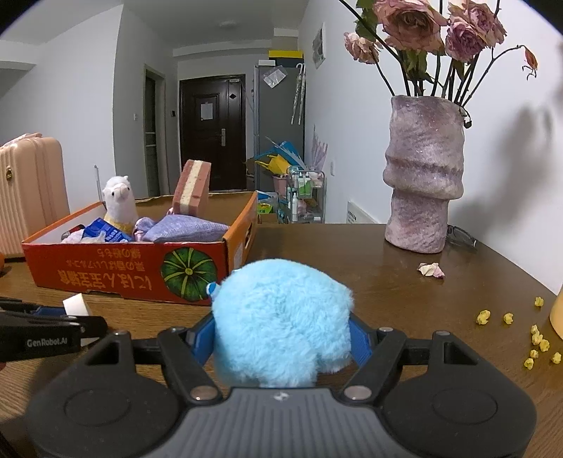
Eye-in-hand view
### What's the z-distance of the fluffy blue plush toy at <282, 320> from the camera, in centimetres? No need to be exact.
The scene depth at the fluffy blue plush toy at <282, 320> is 12 centimeters.

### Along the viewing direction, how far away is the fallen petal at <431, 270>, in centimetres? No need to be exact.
The scene depth at the fallen petal at <431, 270> is 30 centimeters.

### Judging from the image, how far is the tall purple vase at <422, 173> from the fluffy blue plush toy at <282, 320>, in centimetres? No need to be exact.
The straight-line distance between the tall purple vase at <422, 173> and the fluffy blue plush toy at <282, 320> is 32 centimeters.

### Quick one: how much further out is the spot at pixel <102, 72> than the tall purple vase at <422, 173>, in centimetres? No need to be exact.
The spot at pixel <102, 72> is farther from the camera than the tall purple vase at <422, 173> by 138 centimeters.

